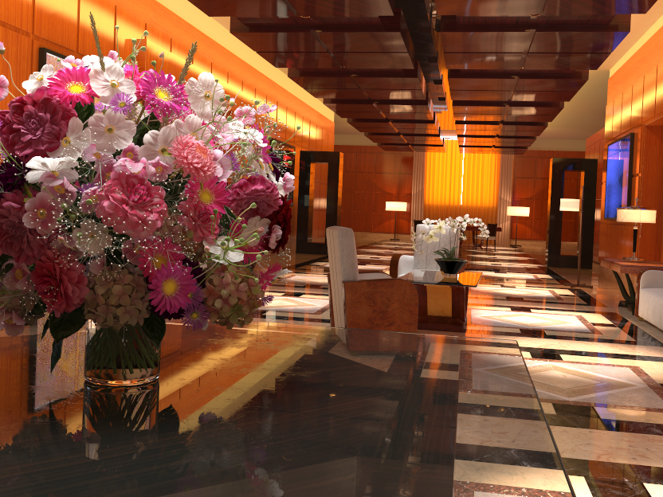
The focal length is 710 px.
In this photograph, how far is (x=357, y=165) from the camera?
28.5m

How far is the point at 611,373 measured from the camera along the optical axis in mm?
5099

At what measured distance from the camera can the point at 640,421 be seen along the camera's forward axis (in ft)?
12.8

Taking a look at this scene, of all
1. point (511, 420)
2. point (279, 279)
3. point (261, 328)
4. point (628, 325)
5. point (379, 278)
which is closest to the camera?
point (511, 420)

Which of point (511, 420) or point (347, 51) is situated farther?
point (347, 51)

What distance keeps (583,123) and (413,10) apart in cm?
1353

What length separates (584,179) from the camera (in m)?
15.8

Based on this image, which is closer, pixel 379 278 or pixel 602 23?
pixel 379 278

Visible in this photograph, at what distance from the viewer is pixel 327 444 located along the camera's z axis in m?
1.06

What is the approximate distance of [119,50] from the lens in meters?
8.58

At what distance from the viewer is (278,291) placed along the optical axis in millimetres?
9278

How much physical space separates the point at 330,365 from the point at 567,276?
12.8m

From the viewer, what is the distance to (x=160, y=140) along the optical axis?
118 cm

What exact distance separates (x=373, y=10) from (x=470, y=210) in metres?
20.6

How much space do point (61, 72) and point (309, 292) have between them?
814 cm

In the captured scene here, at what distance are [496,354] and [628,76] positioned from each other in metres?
12.0

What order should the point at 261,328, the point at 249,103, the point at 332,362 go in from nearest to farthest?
the point at 332,362, the point at 261,328, the point at 249,103

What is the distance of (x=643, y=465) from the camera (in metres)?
3.19

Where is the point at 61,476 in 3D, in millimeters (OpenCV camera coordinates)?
(-336, 284, 895)

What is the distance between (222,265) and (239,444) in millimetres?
344

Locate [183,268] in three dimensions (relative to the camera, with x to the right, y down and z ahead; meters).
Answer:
(-0.25, 0.03, 1.21)

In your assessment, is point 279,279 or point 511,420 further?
point 279,279

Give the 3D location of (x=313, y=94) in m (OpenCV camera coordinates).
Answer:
(-0.34, -2.94, 13.40)
